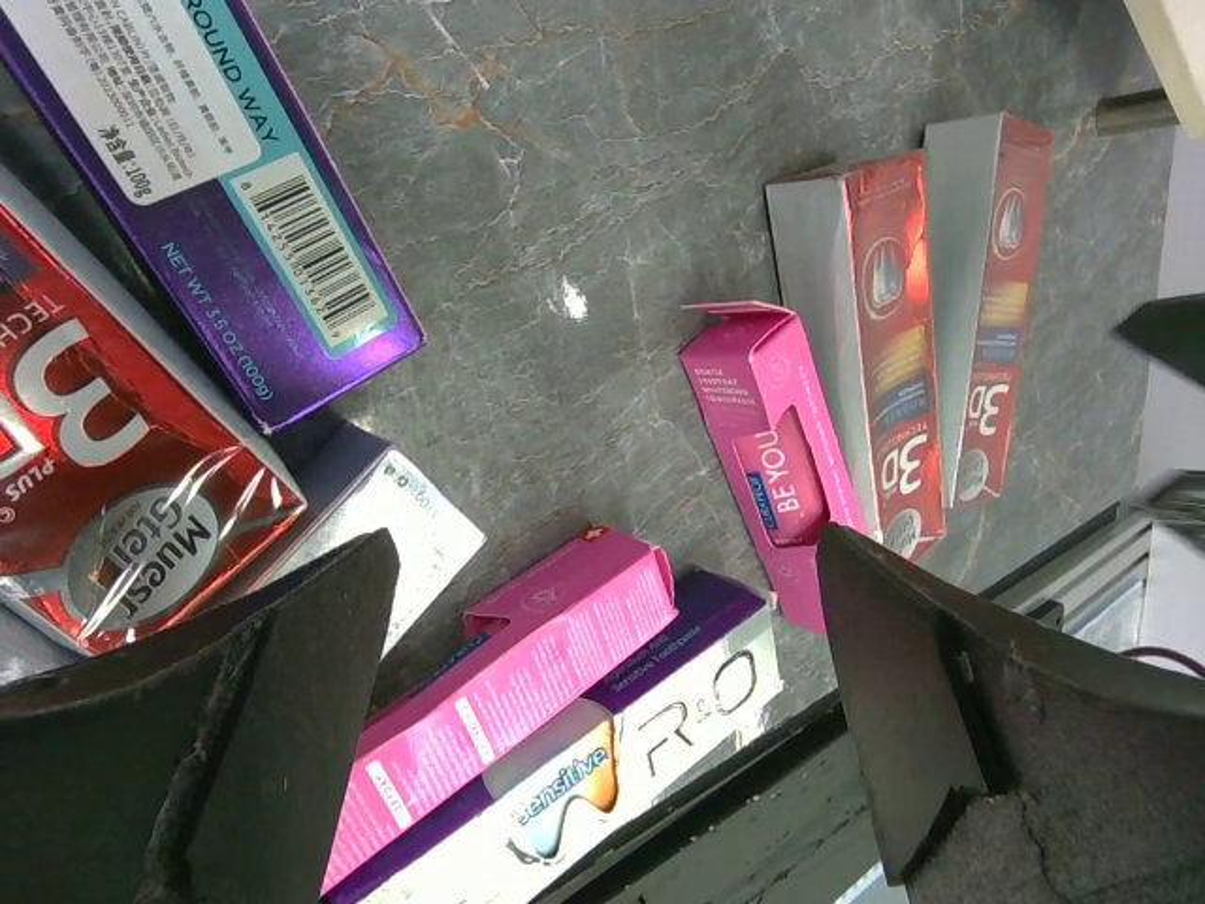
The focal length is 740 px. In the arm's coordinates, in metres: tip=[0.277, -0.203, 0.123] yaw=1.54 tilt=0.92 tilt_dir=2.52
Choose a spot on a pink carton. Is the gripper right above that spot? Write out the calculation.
Pink carton: at (750, 368)
Where the gripper would land: (447, 486)
Gap right in the picture ~ 0.123 m
Gap up in the picture ~ 0.030 m
Picture right, in the arm's axes = (cos(yaw), sin(yaw)) = (cos(1.54), sin(1.54)) = (0.031, 1.000)
Picture up, in the arm's axes = (-sin(yaw), cos(yaw)) = (-1.000, 0.031)
Move = gap right * picture right + gap up * picture up = 0.123 * (0.031, 1.000) + 0.030 * (-1.000, 0.031) = (-0.026, 0.124) m
Goal = tip + move = (0.277, -0.203) + (-0.026, 0.124) = (0.251, -0.079) m
Distance to move = sqrt((-0.026)**2 + 0.124**2) = 0.127 m
Lined up (within 0.02 m)? 0.127 >= 0.02, so no
